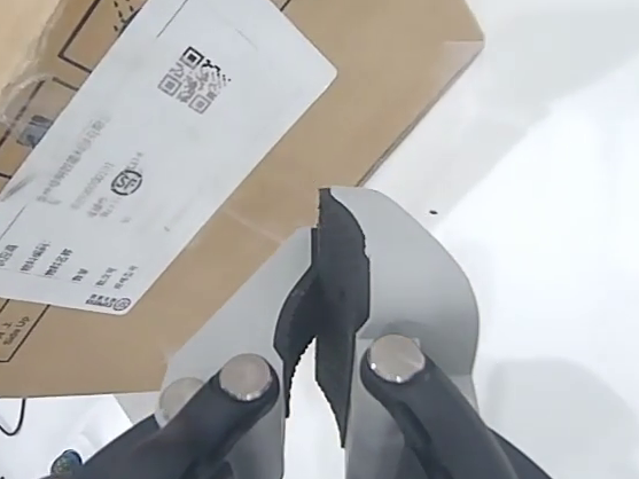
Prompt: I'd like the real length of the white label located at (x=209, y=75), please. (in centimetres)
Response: I'd say 12.5 cm.

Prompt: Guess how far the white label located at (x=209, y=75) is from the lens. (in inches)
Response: 6.6 in or so.

